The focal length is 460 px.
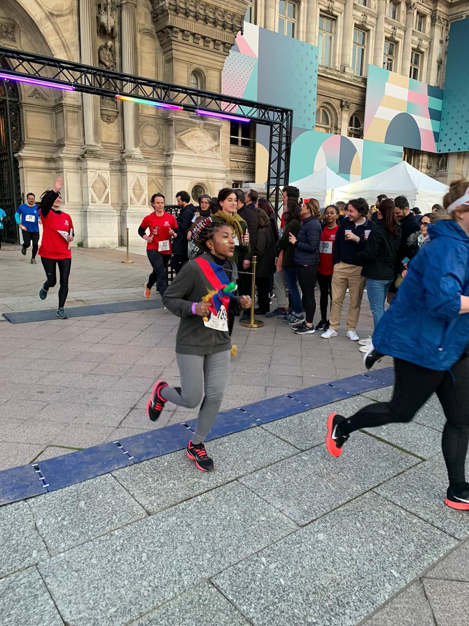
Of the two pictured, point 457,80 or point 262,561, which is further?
point 457,80

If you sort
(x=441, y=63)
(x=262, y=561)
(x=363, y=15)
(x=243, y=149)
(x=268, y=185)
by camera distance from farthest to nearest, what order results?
(x=441, y=63), (x=363, y=15), (x=243, y=149), (x=268, y=185), (x=262, y=561)

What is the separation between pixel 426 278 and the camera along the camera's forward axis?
7.86 ft

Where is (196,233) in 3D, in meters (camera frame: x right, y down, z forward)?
(-0.25, -0.52, 2.99)

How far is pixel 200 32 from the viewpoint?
18594 mm

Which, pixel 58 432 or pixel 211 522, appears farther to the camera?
pixel 58 432

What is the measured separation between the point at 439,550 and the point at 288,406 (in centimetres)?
184

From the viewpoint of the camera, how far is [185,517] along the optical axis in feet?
8.34

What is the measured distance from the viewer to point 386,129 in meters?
28.1

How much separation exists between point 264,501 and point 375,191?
14.4 m

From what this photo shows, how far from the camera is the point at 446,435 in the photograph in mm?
2662

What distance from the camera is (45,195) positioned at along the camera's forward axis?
6.48m

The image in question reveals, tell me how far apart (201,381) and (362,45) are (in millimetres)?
32807

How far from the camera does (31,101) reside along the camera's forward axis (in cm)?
1656

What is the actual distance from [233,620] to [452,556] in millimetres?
1187

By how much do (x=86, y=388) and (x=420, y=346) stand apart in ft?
10.2

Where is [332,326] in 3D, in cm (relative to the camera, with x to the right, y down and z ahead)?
(137, 19, 645)

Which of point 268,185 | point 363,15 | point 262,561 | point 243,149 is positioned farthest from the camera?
point 363,15

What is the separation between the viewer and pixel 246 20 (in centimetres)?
2300

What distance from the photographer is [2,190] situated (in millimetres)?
17578

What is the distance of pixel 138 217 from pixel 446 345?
55.3ft

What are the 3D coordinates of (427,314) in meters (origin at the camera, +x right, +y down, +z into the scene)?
(1.04, 0.01, 2.49)

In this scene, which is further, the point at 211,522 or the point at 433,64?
the point at 433,64
